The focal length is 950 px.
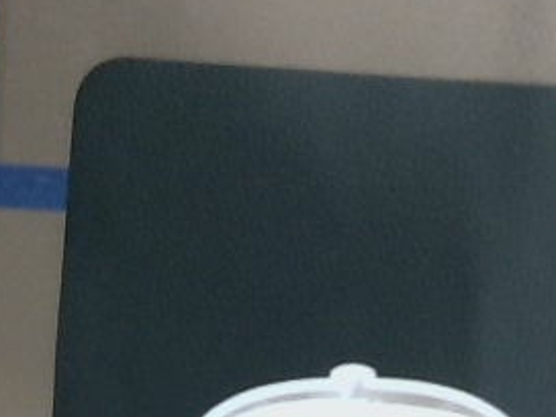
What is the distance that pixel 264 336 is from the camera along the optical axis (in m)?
0.218

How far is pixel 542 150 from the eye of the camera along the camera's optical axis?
0.704 feet

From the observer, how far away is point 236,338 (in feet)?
0.716

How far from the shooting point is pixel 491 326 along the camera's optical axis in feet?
0.704

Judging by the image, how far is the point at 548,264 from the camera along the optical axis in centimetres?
21.4

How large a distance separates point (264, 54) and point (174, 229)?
45mm

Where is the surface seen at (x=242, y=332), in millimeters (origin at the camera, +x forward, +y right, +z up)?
(218, -8, -29)

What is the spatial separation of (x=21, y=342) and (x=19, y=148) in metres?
0.045

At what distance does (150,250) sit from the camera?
21.9cm

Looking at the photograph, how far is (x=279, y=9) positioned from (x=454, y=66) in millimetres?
42

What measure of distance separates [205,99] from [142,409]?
2.89 inches

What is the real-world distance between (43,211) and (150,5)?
0.176 feet

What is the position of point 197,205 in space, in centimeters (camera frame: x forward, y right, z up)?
(21.9, -1.9, 0.1)

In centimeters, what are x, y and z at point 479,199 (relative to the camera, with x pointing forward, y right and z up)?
(21.5, 4.6, 0.2)

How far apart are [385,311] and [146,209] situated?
0.060 m

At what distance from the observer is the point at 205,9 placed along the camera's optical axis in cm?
21.9

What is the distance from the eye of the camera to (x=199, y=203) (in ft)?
0.718

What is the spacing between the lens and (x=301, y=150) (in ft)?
0.714
